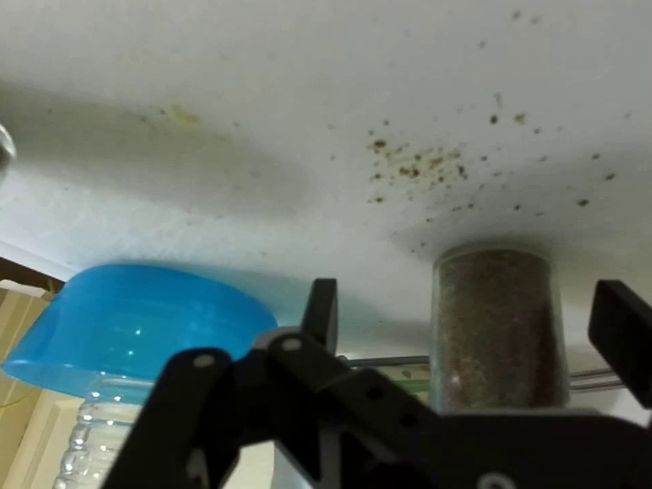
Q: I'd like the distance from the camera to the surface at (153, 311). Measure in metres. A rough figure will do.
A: 0.20 m.
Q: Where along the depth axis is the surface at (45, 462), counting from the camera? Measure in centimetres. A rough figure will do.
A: The surface at (45, 462) sits about 110 cm away.
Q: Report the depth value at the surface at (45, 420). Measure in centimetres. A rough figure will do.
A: 115 cm or so.
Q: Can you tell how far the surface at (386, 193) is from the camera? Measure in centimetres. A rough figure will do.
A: 14 cm, roughly.
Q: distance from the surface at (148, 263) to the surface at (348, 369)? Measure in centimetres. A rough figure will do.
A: 14 cm
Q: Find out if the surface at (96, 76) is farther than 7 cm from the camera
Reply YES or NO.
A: YES
